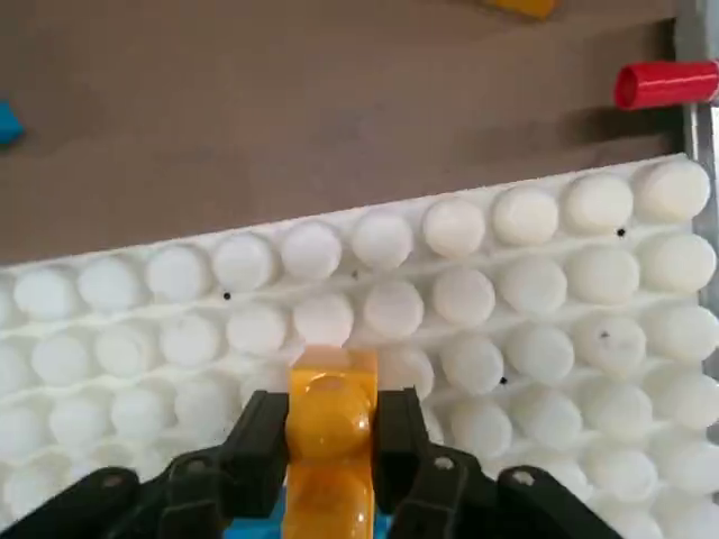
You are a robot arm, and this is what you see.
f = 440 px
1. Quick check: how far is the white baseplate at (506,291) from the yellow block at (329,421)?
Around 10.6 cm
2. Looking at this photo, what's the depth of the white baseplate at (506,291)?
Around 19.1 cm
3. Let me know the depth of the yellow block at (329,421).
Around 12.1 cm
